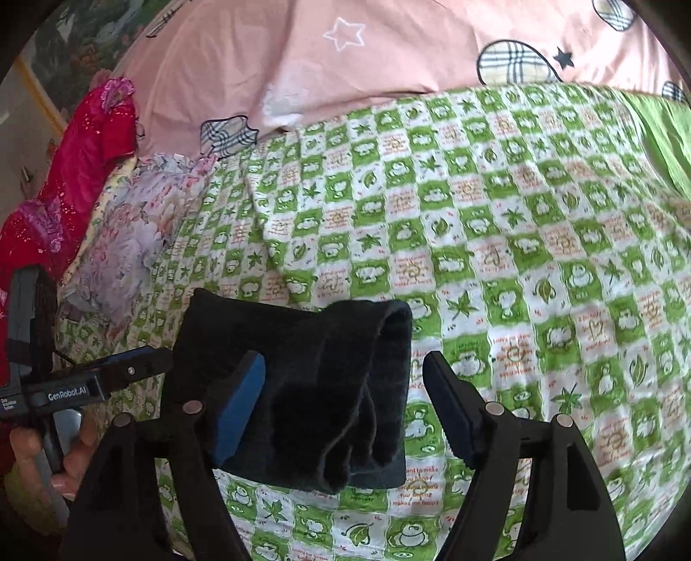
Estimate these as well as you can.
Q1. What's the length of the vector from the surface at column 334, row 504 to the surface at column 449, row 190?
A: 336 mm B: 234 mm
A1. A

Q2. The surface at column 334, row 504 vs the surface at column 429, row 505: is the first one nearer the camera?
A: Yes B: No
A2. B

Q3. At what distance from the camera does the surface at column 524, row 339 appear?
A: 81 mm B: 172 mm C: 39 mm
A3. B

